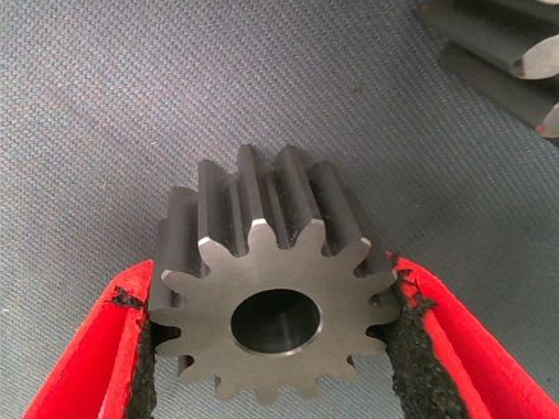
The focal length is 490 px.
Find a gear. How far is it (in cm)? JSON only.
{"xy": [270, 284], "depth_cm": 7.6}
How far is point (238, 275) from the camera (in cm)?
7.5
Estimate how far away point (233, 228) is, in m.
0.08
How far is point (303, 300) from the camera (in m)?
0.09
